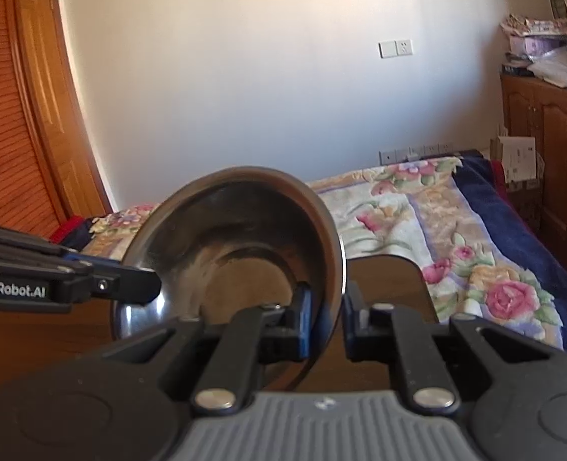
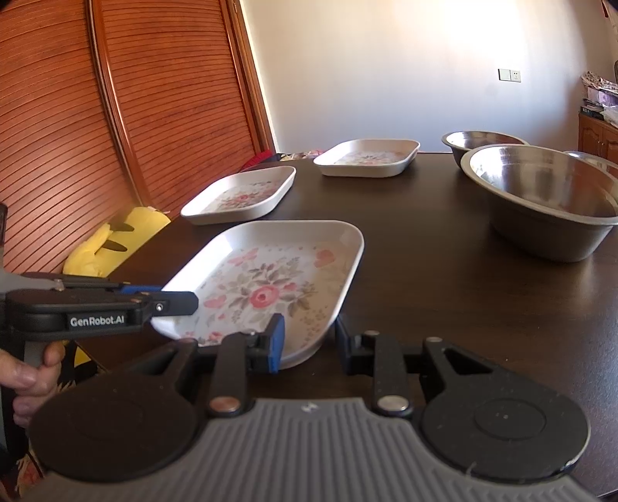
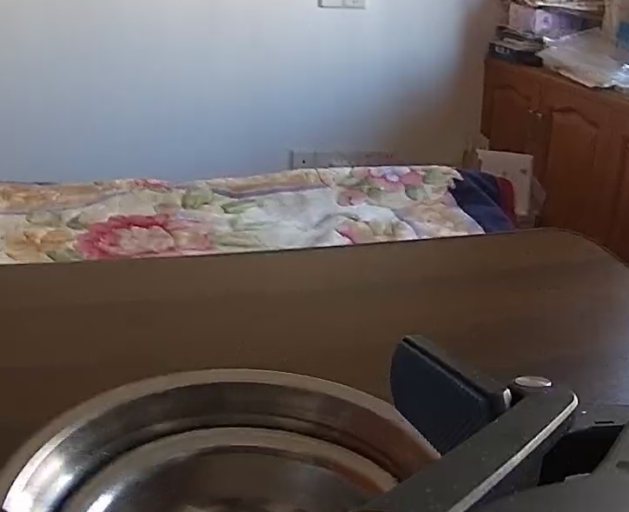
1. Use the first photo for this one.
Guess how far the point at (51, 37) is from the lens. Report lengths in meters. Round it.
1.7
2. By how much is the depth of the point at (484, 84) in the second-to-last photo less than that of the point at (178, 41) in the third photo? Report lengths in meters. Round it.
0.6
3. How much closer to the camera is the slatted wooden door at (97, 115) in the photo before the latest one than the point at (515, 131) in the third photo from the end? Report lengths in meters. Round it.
1.0
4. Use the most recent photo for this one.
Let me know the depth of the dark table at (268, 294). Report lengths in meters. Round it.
0.5
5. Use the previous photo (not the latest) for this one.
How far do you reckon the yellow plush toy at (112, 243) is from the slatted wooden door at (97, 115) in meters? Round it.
0.4
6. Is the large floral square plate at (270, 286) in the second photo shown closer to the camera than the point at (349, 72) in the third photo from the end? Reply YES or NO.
YES
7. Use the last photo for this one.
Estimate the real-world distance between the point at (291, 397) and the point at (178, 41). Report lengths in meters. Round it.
2.0
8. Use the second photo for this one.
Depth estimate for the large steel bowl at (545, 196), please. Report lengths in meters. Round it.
0.2
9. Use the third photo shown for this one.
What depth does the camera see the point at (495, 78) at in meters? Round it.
2.3
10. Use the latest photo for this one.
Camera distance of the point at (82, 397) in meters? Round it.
0.4
